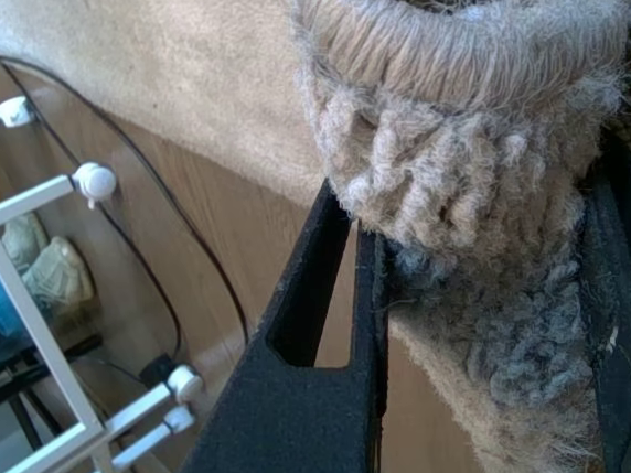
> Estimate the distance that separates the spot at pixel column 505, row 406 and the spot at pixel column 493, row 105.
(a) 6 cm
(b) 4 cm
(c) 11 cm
a
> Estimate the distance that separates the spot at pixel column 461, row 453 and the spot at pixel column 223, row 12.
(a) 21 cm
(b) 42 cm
b
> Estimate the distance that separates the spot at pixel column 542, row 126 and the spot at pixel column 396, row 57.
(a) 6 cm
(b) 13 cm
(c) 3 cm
c
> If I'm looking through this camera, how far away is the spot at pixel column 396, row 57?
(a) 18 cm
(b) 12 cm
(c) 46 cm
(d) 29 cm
b
